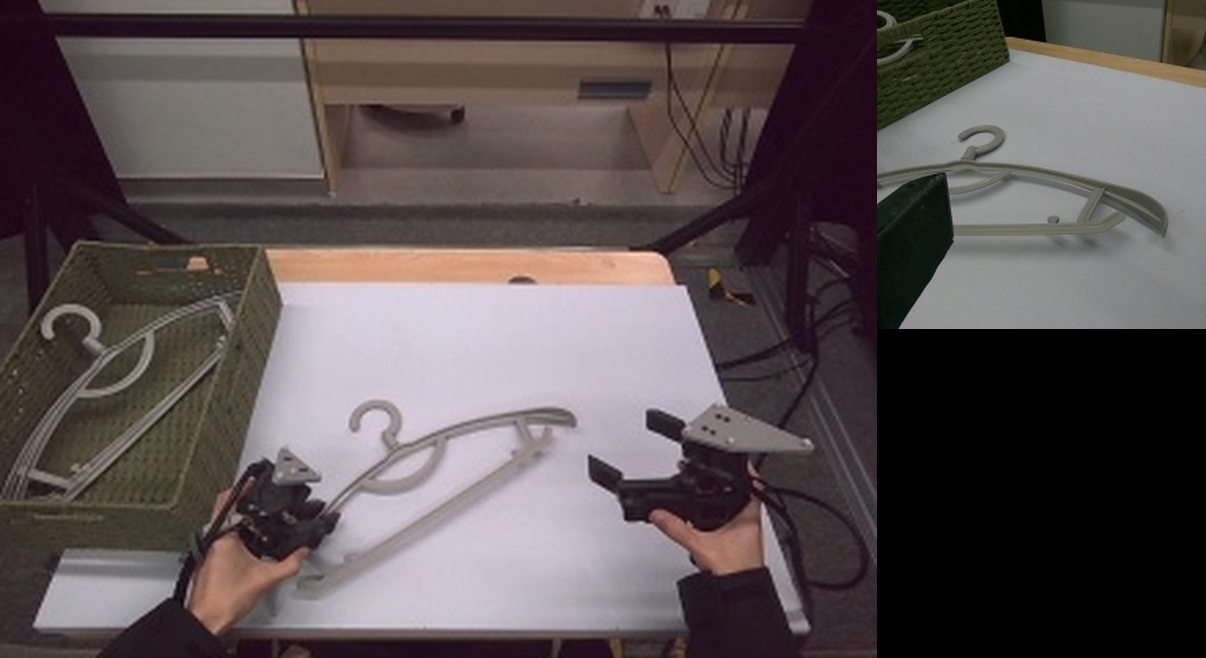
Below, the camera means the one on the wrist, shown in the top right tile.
**Depth-wise, pixel x=1086, y=80 or pixel x=977, y=184: which comes first? Answer in a sentence.**
Between pixel x=1086, y=80 and pixel x=977, y=184, the one closer to the camera is pixel x=977, y=184.

**Depth-wise, pixel x=1095, y=291 or pixel x=1068, y=158: which comes first? Answer in a sentence.**
Between pixel x=1095, y=291 and pixel x=1068, y=158, the one closer to the camera is pixel x=1095, y=291.

**Depth-wise, pixel x=1069, y=93 or pixel x=1036, y=304: which comes first? Answer in a sentence.**
Between pixel x=1069, y=93 and pixel x=1036, y=304, the one closer to the camera is pixel x=1036, y=304.

**So how far away from us is pixel x=955, y=112 in this picture? Tell me briefly.**
The scene depth at pixel x=955, y=112 is 0.459 m.

